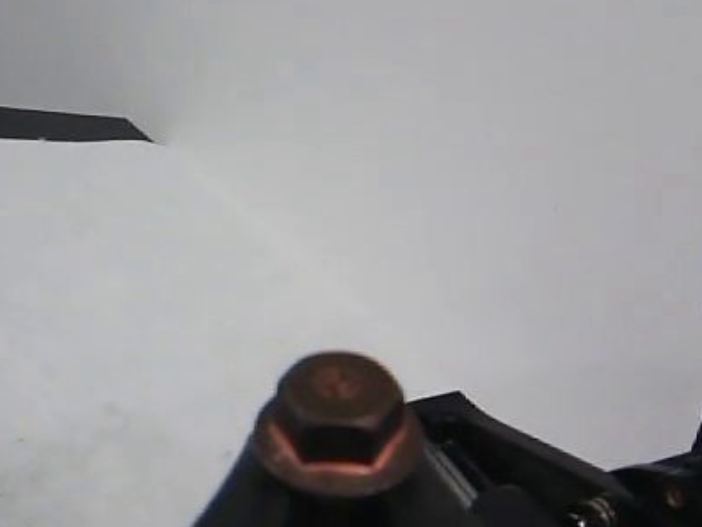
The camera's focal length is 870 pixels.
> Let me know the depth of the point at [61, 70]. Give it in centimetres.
93.5 centimetres
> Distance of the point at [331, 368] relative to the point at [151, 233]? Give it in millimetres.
640 millimetres
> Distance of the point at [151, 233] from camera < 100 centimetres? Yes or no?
yes
